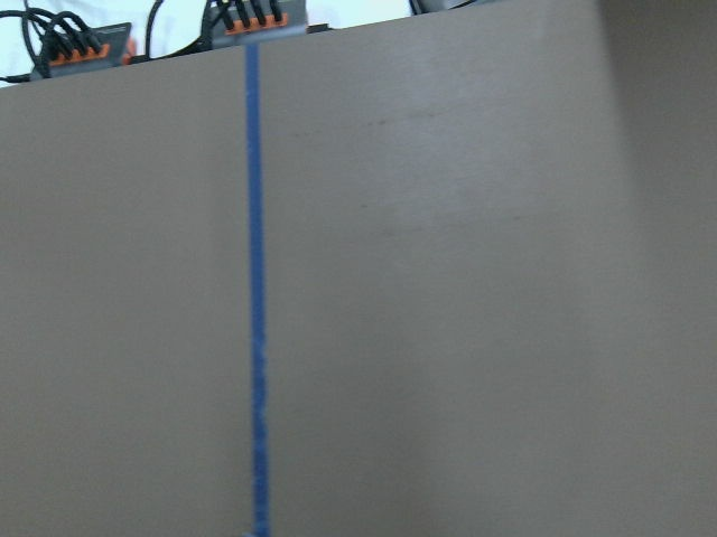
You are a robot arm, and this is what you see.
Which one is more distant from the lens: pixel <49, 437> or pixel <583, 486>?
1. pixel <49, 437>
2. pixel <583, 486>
1. pixel <49, 437>

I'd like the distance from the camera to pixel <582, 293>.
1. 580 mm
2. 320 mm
2. 320 mm

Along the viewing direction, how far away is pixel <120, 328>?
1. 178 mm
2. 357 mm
2. 357 mm

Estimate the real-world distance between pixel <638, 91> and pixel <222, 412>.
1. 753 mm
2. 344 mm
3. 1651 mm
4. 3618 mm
2. 344 mm

